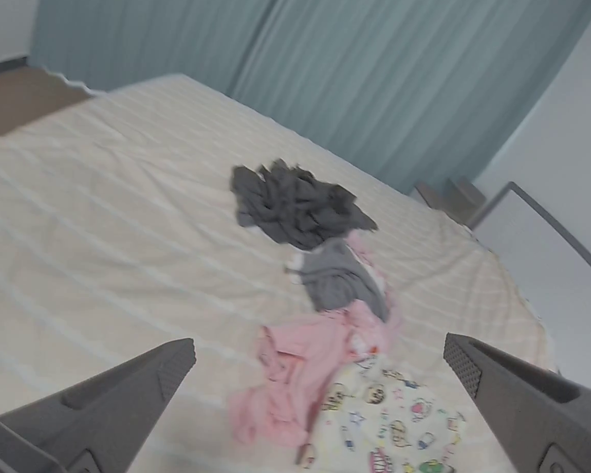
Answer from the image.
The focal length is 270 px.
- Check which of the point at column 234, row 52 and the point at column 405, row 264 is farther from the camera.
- the point at column 234, row 52
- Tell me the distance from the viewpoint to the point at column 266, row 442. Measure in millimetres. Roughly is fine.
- about 312 mm
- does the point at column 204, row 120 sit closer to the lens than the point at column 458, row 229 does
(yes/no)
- yes
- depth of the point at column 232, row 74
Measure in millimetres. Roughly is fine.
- about 1320 mm
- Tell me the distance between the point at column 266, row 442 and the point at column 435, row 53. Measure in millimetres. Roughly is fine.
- about 1772 mm
